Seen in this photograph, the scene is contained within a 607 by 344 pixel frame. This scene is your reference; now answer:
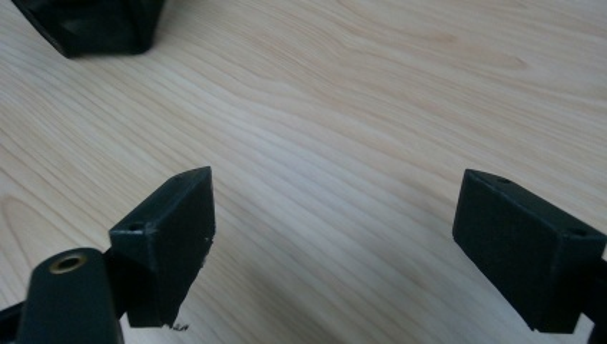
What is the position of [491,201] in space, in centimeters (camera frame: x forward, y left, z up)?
(8.0, -4.9, -0.8)

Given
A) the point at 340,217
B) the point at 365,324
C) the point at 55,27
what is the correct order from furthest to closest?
the point at 55,27 → the point at 340,217 → the point at 365,324

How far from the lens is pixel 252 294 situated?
0.113 metres

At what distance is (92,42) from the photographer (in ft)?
0.604

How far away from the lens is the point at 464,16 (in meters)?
0.207

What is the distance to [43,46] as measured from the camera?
20.2 centimetres

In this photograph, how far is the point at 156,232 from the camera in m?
0.063

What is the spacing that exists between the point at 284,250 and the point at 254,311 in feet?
0.081

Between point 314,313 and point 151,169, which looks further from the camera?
point 151,169

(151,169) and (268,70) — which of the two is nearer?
(151,169)

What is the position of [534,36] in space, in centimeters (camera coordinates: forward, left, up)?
(19.2, -14.4, 8.4)

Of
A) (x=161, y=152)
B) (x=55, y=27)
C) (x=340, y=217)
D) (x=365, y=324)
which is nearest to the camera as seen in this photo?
(x=365, y=324)

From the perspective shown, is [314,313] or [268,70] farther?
[268,70]

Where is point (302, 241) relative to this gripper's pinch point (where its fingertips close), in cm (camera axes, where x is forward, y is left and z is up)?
(1.1, 0.9, -2.1)

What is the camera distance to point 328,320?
0.353 feet

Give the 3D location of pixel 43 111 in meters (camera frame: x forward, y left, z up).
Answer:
(0.169, 0.142, 0.033)

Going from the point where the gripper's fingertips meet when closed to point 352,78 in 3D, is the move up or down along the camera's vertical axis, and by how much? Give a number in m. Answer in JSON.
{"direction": "up", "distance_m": 0.059}

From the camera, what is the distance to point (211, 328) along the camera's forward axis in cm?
10.7

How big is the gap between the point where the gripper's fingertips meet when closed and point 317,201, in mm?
22

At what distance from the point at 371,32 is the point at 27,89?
209mm

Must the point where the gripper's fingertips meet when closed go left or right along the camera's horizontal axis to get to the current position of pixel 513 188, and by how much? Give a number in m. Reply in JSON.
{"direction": "right", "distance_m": 0.046}

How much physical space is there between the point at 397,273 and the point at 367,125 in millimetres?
73

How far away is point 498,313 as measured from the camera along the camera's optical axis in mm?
107

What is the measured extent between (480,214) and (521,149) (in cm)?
8.4

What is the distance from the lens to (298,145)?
0.150m

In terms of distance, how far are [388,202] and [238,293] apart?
70mm

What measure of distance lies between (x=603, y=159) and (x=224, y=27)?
0.220 metres
